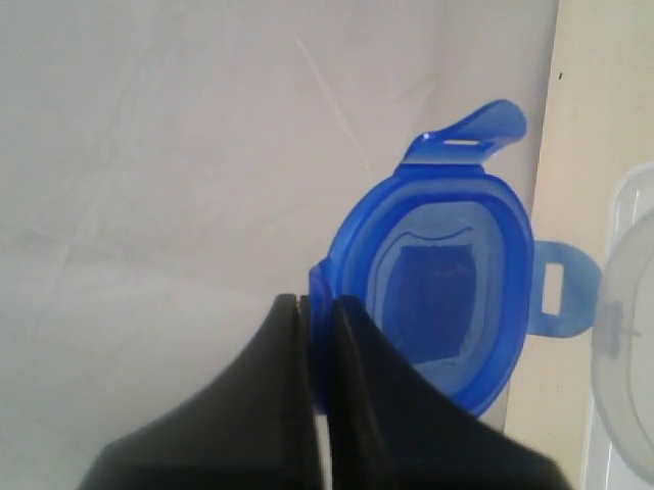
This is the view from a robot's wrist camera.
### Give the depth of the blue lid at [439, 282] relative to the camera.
~6.5 inches.

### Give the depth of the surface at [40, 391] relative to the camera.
~17.4 inches.

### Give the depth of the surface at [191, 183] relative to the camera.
~19.2 inches.

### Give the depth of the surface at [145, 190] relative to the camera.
~18.8 inches.

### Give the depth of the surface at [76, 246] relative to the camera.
~18.3 inches.

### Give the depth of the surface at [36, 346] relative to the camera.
~17.6 inches.

